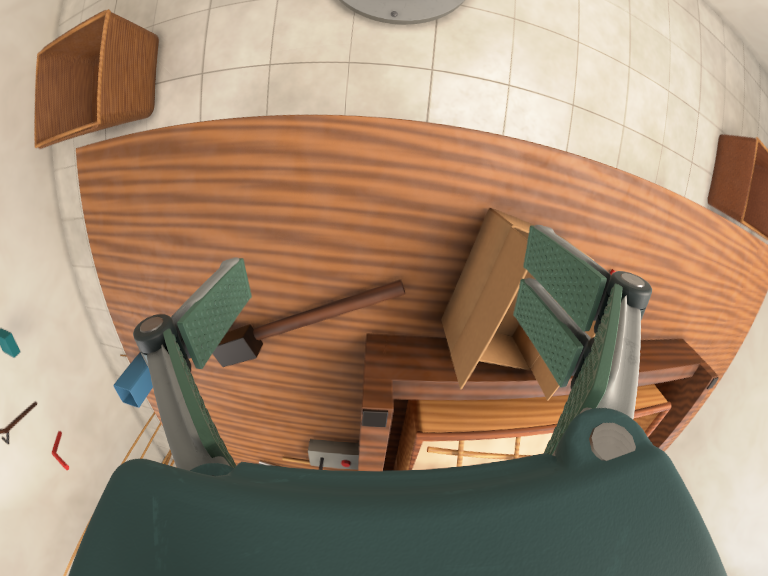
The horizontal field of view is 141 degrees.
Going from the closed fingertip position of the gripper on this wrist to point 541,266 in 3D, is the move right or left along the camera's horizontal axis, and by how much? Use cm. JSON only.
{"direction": "right", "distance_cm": 8.3}

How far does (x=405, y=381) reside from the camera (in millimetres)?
470

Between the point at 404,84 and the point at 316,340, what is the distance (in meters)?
0.94

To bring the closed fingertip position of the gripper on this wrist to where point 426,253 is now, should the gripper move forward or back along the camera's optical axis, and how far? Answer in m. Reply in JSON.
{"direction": "forward", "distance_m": 0.324}

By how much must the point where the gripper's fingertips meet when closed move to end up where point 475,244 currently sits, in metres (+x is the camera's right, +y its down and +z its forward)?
(0.146, -0.062, 0.308)

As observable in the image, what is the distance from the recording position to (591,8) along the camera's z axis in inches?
28.54

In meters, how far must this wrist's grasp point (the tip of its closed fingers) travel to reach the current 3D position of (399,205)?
0.31

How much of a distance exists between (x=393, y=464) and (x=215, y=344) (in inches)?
31.89

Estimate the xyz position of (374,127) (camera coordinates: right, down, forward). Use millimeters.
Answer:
(-14, -230, 407)

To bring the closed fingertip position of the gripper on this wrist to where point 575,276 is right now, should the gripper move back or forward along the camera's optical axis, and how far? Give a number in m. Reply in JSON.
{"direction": "back", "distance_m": 0.055}

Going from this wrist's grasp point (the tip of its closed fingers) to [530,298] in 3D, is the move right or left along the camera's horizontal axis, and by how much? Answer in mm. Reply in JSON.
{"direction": "right", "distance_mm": 83}

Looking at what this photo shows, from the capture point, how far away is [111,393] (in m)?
1.60

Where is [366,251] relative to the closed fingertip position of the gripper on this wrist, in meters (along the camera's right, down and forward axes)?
(-0.029, -0.051, 0.322)

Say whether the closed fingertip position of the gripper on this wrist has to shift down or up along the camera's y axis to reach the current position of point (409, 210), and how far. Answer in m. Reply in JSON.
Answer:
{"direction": "up", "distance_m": 0.111}

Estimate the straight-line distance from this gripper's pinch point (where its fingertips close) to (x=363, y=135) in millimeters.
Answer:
319

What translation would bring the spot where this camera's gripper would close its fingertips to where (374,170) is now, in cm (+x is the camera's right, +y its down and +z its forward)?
(-1.5, -16.5, 26.2)

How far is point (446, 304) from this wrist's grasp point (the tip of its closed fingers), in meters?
0.39

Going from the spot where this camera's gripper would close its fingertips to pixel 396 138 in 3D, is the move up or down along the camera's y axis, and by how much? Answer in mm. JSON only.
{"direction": "up", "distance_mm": 208}

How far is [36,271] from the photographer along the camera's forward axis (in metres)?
0.95

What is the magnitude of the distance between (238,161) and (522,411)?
2.283ft
